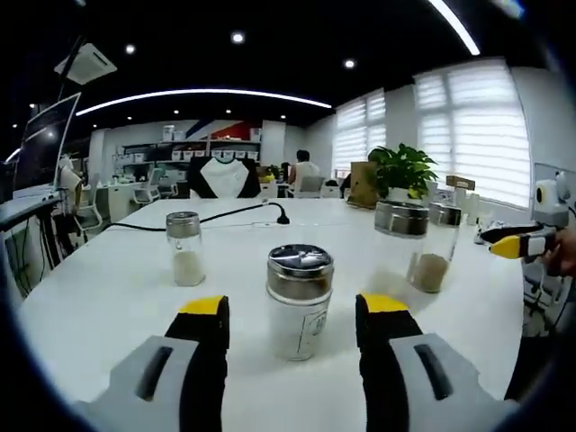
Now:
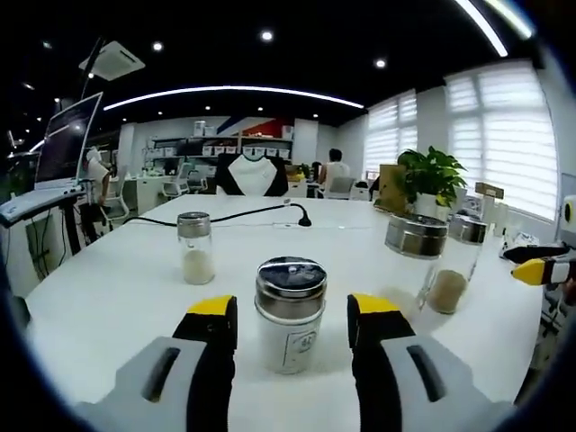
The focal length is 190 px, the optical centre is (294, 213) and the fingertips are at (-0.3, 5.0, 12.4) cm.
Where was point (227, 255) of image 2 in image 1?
[213, 256]
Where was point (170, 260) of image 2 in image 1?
[157, 264]
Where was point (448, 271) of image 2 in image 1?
[429, 255]
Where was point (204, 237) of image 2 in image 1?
[194, 237]
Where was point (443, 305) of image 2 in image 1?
[428, 285]
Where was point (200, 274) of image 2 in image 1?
[190, 276]
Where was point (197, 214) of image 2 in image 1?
[186, 214]
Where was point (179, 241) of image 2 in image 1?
[168, 242]
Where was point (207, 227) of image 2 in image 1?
[197, 226]
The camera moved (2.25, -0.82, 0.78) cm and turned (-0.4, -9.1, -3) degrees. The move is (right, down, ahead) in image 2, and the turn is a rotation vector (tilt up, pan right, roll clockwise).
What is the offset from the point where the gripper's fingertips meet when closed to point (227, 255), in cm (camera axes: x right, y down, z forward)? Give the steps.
Same point in image 1: (213, 256)
Lens distortion: too large to triangulate
Depth ≈ 31.2 cm
Right of the camera ≈ -11.8 cm
Down from the camera ≈ 7.3 cm
From the fingertips = (right, down, depth) - fingertips = (-11.8, 7.3, 31.2) - (-0.3, 5.0, 12.4) = (-11.5, 2.3, 18.8) cm
Is that point where the fingertips would close? no
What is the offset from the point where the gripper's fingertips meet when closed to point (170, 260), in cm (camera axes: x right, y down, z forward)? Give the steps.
Same point in image 1: (157, 264)
Lens distortion: too large to triangulate
Depth ≈ 25.8 cm
Right of the camera ≈ -20.5 cm
Down from the camera ≈ 7.8 cm
From the fingertips = (right, down, depth) - fingertips = (-20.5, 7.8, 25.8) - (-0.3, 5.0, 12.4) = (-20.2, 2.8, 13.4) cm
Is that point where the fingertips would close? no
